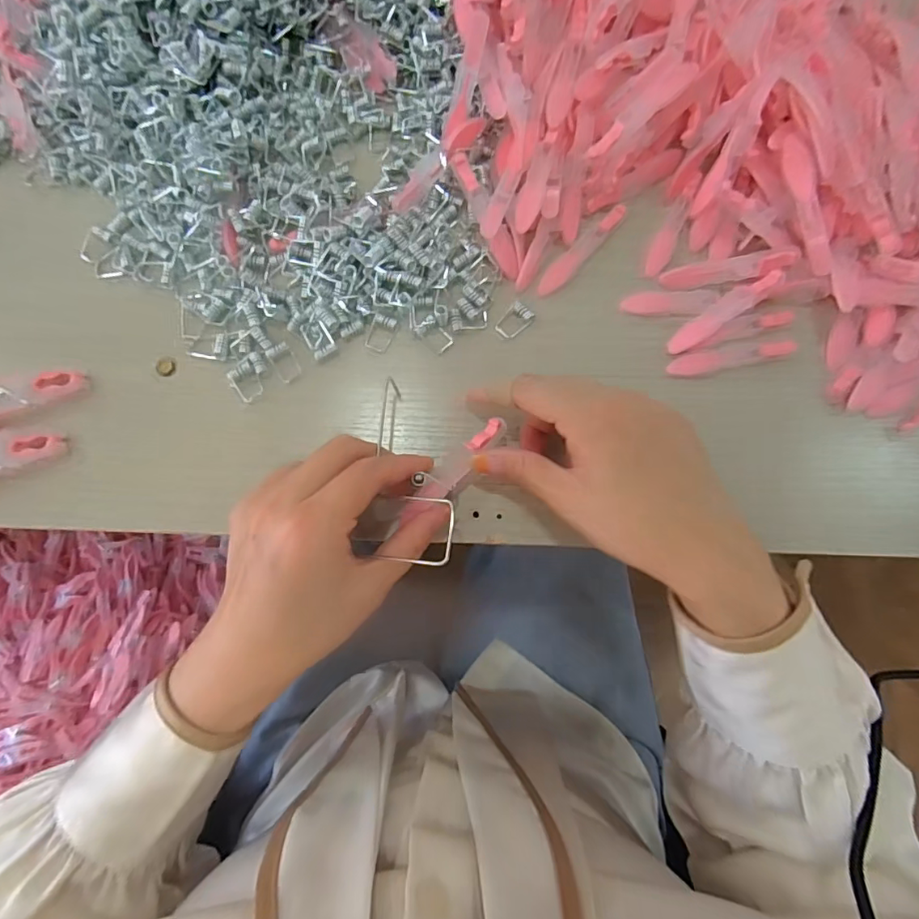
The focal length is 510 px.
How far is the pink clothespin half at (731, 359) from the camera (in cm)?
31.0
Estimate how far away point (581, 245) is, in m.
0.32
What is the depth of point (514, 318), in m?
0.31
